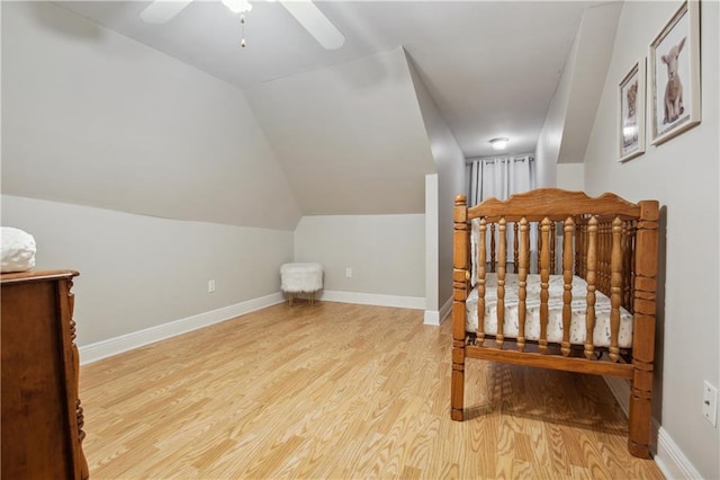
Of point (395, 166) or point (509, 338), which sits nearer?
point (509, 338)

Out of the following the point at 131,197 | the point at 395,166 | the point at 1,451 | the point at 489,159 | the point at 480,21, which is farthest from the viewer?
the point at 489,159

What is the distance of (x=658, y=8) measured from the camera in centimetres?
141

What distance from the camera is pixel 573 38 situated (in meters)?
2.18

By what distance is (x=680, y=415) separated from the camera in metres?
1.19

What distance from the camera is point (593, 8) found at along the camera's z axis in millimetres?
1876

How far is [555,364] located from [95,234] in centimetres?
304

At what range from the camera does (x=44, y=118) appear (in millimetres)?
1880

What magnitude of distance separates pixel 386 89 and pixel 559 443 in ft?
8.38

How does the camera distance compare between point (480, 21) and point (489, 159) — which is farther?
point (489, 159)

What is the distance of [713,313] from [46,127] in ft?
10.4

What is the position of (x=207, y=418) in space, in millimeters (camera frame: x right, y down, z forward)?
(-754, 882, 1631)

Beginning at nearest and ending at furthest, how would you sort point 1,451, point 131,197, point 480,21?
point 1,451 < point 480,21 < point 131,197

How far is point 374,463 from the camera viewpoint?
1.31m

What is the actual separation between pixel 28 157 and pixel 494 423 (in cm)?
295

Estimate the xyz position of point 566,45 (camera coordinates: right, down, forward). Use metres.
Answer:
(1.42, -1.34, 2.27)

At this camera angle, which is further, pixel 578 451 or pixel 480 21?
pixel 480 21

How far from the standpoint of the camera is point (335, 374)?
2135 millimetres

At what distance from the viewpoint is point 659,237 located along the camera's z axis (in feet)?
4.50

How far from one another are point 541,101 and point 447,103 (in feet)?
2.99

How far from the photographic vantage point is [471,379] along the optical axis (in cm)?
208

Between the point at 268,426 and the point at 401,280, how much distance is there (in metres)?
2.73

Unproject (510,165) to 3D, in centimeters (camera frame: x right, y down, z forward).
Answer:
(246, -123, 541)
